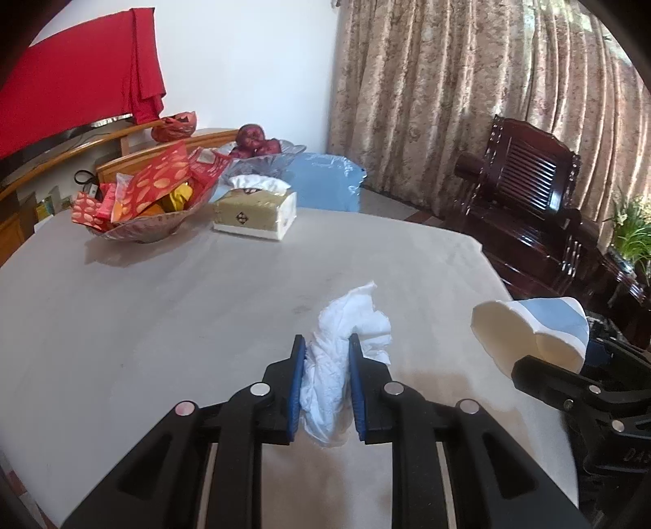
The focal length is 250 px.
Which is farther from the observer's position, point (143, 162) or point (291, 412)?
point (143, 162)

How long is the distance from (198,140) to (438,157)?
1.687 m

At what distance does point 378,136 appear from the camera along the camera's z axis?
74.81 inches

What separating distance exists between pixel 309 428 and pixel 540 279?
129.5 cm

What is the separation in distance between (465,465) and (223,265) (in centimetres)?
32.5

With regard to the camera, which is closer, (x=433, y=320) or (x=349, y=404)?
(x=349, y=404)

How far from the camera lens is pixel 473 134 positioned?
54.51 inches

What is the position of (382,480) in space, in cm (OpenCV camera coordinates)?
(4.1, 14.8, 13.3)

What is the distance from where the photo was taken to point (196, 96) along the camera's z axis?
1122 millimetres

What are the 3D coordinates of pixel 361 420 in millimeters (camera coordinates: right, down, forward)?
(11, 46, 70)

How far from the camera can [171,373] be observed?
183 millimetres

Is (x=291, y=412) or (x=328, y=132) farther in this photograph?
(x=328, y=132)

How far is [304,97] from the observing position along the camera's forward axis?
1.808 metres

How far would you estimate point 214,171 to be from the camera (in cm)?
36.5

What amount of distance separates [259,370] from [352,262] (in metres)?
0.197

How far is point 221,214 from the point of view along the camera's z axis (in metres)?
0.355

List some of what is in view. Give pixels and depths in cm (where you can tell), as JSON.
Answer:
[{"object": "grey table", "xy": [162, 293], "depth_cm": 25.8}, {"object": "dark wooden chair", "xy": [528, 194], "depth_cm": 115.0}, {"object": "fruit bowl", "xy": [260, 154]}, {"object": "paper cup", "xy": [528, 328], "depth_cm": 9.5}, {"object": "tissue box", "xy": [256, 211], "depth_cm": 34.3}, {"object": "crumpled white tissue", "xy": [346, 337], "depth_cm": 11.5}]

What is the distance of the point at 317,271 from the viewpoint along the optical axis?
0.321m
